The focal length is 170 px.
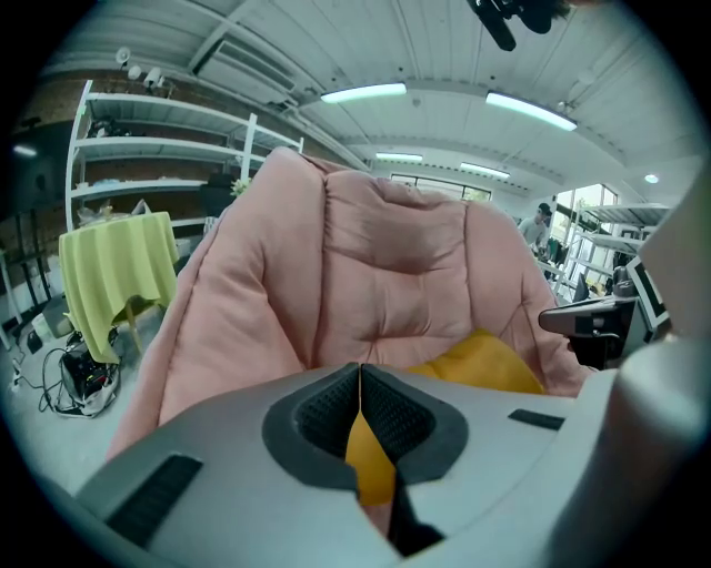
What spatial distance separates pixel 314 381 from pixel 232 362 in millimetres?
91

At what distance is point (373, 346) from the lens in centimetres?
31.5

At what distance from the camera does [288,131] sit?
2508mm

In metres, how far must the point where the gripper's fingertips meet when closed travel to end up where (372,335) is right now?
0.210

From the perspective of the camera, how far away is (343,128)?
310.9 cm

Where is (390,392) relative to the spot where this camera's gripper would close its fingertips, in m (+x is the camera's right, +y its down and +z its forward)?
(0.008, 0.004, -0.032)

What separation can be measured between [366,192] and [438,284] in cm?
25.1

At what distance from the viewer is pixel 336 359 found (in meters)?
0.269

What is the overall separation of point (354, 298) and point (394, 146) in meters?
4.688

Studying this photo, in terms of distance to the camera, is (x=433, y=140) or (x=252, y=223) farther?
(x=433, y=140)

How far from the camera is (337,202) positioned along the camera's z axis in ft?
1.033

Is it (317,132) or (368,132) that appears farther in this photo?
(368,132)

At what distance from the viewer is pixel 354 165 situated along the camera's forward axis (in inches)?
178.29

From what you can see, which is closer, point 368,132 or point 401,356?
point 401,356

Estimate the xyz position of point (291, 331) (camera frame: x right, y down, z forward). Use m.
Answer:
(-0.095, 0.069, 0.224)

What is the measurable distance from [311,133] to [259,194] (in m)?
4.150

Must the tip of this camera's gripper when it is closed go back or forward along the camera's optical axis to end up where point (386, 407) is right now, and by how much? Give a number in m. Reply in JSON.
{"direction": "back", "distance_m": 0.029}

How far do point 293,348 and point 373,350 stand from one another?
15.1 cm

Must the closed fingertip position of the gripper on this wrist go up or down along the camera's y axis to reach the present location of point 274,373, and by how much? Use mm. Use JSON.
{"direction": "down", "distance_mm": 36}

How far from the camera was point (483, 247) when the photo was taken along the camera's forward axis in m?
0.357

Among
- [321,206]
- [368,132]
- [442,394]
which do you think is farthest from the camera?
[368,132]

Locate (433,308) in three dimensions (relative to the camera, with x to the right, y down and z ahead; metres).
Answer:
(0.162, 0.057, 0.346)

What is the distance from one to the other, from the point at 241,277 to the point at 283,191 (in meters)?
0.151

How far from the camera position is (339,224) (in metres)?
0.314

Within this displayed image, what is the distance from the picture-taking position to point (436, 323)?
341 millimetres

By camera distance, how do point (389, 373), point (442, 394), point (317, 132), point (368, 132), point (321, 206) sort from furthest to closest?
point (368, 132), point (317, 132), point (321, 206), point (389, 373), point (442, 394)

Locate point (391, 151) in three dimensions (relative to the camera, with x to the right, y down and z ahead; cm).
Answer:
(85.5, -344.4, 373.3)
